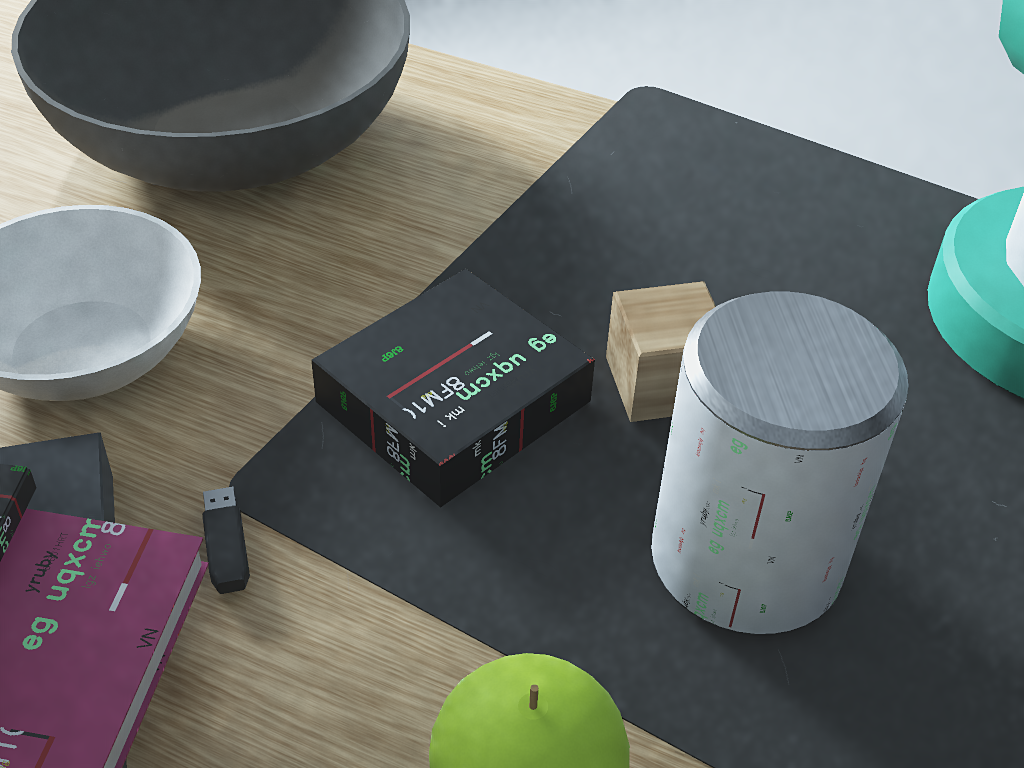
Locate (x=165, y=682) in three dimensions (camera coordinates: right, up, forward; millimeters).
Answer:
(-123, -106, 469)

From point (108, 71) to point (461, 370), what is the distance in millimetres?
302

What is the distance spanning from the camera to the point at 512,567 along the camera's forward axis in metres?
0.508

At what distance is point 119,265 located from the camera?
60.3cm

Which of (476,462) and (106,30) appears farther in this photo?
(106,30)

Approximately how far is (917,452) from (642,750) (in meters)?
0.189

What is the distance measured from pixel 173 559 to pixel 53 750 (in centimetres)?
7.7

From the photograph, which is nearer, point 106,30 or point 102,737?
point 102,737

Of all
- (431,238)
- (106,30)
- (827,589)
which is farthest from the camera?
(106,30)

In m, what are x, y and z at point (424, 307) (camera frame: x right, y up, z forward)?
(-0.038, 0.033, 0.572)

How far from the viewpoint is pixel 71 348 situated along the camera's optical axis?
0.581 metres

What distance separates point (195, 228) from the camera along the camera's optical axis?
2.130 feet

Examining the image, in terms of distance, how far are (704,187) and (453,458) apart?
0.810 ft

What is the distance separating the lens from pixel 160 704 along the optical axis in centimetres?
46.3

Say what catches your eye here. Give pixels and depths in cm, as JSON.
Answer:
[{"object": "bowl", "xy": [211, 82], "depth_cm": 73.2}]

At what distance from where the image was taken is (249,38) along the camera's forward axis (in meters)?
0.743

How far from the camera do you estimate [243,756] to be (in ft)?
1.476

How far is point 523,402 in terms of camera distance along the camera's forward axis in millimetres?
533
